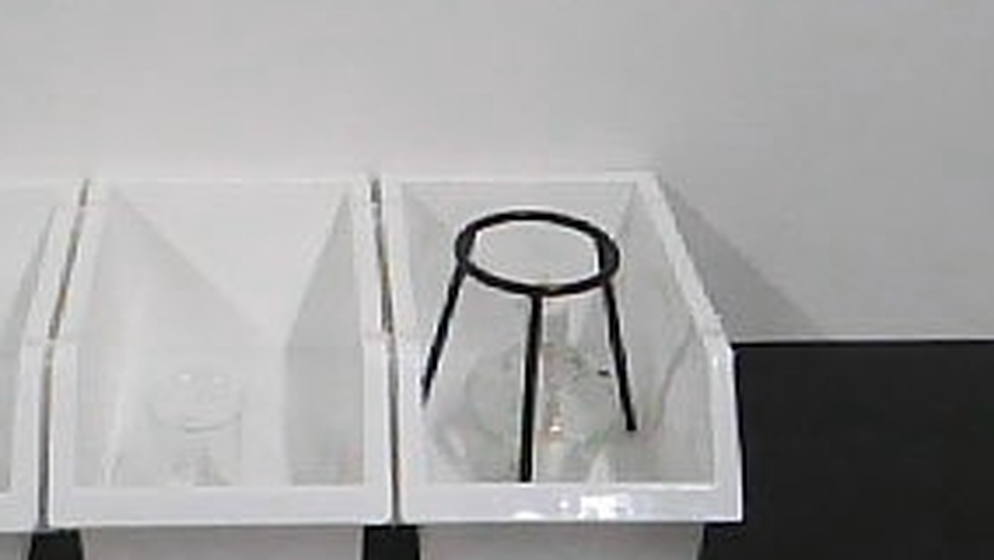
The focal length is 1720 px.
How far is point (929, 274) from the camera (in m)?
0.995
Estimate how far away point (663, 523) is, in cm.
78.2
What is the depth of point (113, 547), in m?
0.791
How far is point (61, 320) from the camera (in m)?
0.817
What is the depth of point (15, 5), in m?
0.909
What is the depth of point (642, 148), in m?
0.953
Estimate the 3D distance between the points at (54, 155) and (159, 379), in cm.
14.1
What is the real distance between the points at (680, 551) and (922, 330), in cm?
29.2
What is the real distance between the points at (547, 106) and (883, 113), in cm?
18.7
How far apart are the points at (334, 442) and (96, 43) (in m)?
0.248
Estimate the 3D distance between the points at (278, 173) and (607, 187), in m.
0.182
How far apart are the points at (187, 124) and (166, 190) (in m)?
0.039
